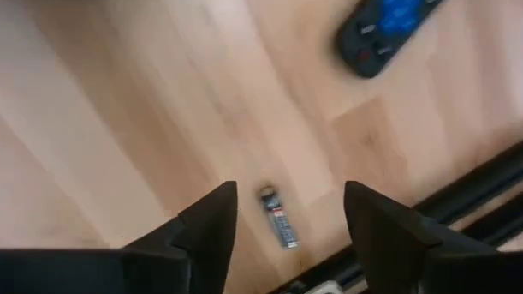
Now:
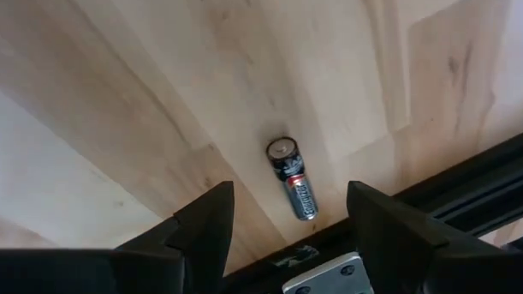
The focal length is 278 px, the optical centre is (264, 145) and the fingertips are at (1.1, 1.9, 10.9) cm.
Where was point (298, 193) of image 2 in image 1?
[278, 223]
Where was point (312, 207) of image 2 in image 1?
[291, 235]
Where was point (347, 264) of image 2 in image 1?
[327, 291]
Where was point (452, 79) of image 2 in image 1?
[370, 150]
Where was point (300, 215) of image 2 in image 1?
[283, 244]
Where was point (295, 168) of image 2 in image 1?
[276, 204]
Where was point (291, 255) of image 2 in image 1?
[286, 289]
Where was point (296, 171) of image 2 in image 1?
[275, 205]
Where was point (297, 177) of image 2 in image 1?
[276, 210]
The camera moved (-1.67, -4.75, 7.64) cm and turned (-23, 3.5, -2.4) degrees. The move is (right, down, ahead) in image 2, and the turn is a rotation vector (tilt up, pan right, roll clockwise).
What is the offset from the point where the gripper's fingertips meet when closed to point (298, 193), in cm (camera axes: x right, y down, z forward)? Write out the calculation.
In image 1: (278, 223)
Lens distortion: small
With the camera's turn undone = (278, 223) rotated by (23, -3.5, 2.4) degrees = (260, 109)
Shift in y = 109 - 193 = -84 px
Pixels from centre = 109 - 145 = -36 px
Depth = (focal length · move down - pixels from centre · move ahead) / shift = (278 · (-4.75) - (-36) · 7.64) / (-84) = (-1320.5 - (-275.04)) / (-84) = -1045.46 / (-84) = 12.4 cm
Right of the camera = (x - centre x) · depth / focal length = (298 - 264) · 12.4 / 278 = 1.5 cm
Down from the camera = (y - centre y) · depth / focal length = (193 - 145) · 12.4 / 278 = 2.1 cm
From the fingertips = (right, down, depth) - fingertips = (1.5, 2.1, 12.4) - (1.1, 1.9, 10.9) = (0.4, 0.2, 1.5) cm
Between the fingers? maybe
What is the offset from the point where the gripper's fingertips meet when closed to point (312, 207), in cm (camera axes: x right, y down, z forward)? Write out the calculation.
In image 1: (291, 235)
Lens distortion: small
With the camera's turn undone = (291, 235) rotated by (23, -3.5, 2.4) degrees = (272, 121)
Shift in y = 121 - 207 = -86 px
Pixels from centre = 121 - 145 = -24 px
Depth = (focal length · move down - pixels from centre · move ahead) / shift = (278 · (-4.75) - (-24) · 7.64) / (-86) = (-1320.5 - (-183.36)) / (-86) = -1137.14 / (-86) = 13.2 cm
Right of the camera = (x - centre x) · depth / focal length = (312 - 264) · 13.2 / 278 = 2.3 cm
Down from the camera = (y - centre y) · depth / focal length = (207 - 145) · 13.2 / 278 = 2.9 cm
From the fingertips = (right, down, depth) - fingertips = (2.3, 2.9, 13.2) - (1.1, 1.9, 10.9) = (1.2, 1.0, 2.3) cm
Between the fingers? no
